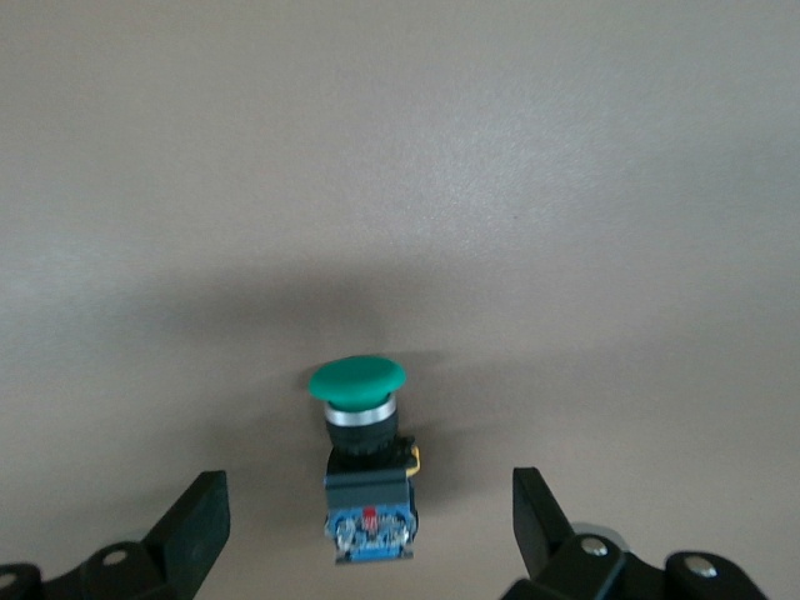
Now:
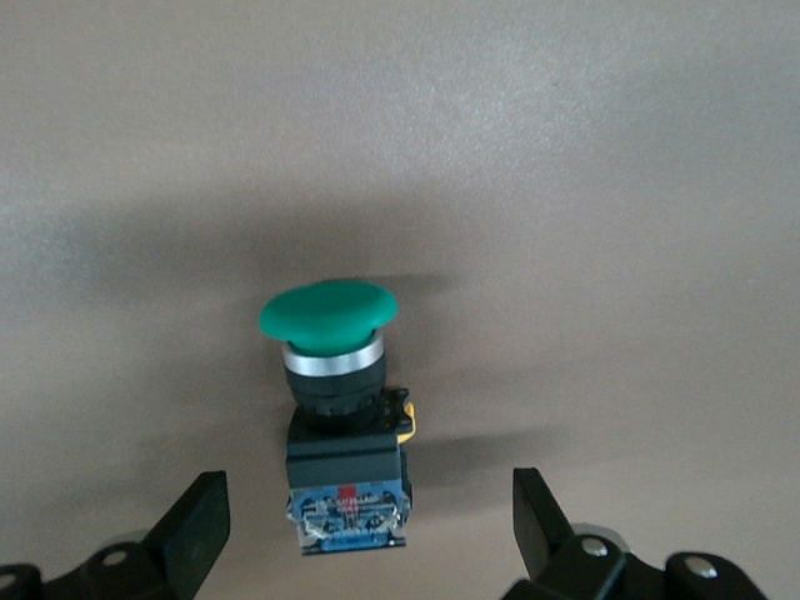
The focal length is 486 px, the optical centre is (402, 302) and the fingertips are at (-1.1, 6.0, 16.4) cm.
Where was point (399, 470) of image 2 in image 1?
[407, 496]
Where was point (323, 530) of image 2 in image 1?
[351, 544]
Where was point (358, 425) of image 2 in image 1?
[377, 462]
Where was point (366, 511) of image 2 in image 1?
[383, 528]
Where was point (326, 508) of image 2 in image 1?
[354, 525]
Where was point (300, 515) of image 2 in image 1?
[334, 531]
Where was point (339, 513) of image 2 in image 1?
[363, 529]
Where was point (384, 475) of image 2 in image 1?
[396, 500]
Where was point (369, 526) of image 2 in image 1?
[385, 541]
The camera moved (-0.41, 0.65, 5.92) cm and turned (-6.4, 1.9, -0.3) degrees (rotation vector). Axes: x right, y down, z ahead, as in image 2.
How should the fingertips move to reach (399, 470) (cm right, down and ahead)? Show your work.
Same point in image 1: (407, 496)
Lens distortion: small
Corrected for the turn = (407, 496) rotated by (6.4, -1.9, 0.3) degrees = (390, 436)
Parallax in y = 436 - 470 = -34 px
Pixels from centre = 436 - 302 = 134 px
Depth = (focal length × move down - pixels from centre × move ahead) / parallax = (486 × 0.65 - 134 × 5.92) / (-34) = (315.9 - 793.28) / (-34) = -477.38 / (-34) = 14.0 cm
Right of the camera = (x - centre x) × depth / focal length = (399 - 402) × 14.0 / 486 = -0.1 cm
Down from the camera = (y - centre y) × depth / focal length = (470 - 302) × 14.0 / 486 = 4.8 cm
Offset = (right, down, depth) - fingertips = (-0.1, 4.8, 14.0) - (-1.1, 6.0, 16.4) = (1.0, -1.2, -2.4) cm
Between the fingers? maybe
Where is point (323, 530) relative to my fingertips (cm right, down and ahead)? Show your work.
Same point in image 1: (351, 544)
Lens distortion: small
Corrected for the turn = (351, 544) rotated by (6.4, -1.9, 0.3) degrees = (336, 480)
Parallax in y = 480 - 530 = -50 px
Pixels from centre = 480 - 302 = 178 px
Depth = (focal length × move down - pixels from centre × move ahead) / parallax = (486 × 0.65 - 178 × 5.92) / (-50) = (315.9 - 1053.76) / (-50) = -737.86 / (-50) = 14.8 cm
Right of the camera = (x - centre x) × depth / focal length = (323 - 402) × 14.8 / 486 = -2.4 cm
Down from the camera = (y - centre y) × depth / focal length = (530 - 302) × 14.8 / 486 = 6.9 cm
Offset = (right, down, depth) - fingertips = (-2.4, 6.9, 14.8) - (-1.1, 6.0, 16.4) = (-1.3, 0.9, -1.6) cm
Between the fingers? yes
